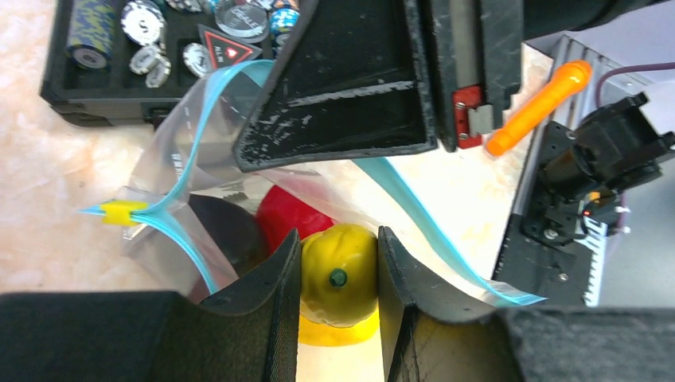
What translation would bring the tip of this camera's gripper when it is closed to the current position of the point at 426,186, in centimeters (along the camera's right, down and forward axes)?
(10.4, -2.5, 28.4)

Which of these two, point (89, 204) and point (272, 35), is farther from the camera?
point (272, 35)

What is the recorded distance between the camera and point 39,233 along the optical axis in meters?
0.325

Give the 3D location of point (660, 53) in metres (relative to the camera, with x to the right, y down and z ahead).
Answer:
(0.522, -0.226, 0.561)

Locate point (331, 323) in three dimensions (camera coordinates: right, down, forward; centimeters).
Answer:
(-0.4, 5.1, 13.1)

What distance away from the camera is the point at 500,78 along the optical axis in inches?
3.73

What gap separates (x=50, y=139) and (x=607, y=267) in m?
0.673

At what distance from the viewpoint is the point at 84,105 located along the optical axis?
334 mm

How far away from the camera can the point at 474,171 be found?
18.00 inches

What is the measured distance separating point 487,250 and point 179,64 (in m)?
0.414

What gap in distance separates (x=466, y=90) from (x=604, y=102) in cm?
62.3

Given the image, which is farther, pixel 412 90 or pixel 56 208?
pixel 56 208

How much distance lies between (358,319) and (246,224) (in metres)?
0.138

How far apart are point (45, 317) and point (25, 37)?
1.781ft

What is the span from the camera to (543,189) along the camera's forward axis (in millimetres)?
454

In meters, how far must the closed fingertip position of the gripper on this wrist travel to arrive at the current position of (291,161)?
0.039

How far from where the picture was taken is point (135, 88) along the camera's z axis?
34.8 centimetres

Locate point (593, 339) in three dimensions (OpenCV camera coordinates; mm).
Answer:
(23, 14, 31)

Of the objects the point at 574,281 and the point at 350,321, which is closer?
the point at 350,321

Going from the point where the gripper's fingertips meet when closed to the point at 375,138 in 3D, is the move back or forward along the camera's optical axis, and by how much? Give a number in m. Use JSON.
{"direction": "back", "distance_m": 0.020}

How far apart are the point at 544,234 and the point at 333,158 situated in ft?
1.301

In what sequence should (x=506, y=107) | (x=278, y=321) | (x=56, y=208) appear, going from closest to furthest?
(x=278, y=321) < (x=506, y=107) < (x=56, y=208)

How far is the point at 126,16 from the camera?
36.9 cm

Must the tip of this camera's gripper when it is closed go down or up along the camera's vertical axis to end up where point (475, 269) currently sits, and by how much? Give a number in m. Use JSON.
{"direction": "down", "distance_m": 0.073}

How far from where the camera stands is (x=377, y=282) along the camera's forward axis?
133mm

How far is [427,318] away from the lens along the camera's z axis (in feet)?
0.201

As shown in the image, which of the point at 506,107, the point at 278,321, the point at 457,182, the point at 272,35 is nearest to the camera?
the point at 278,321
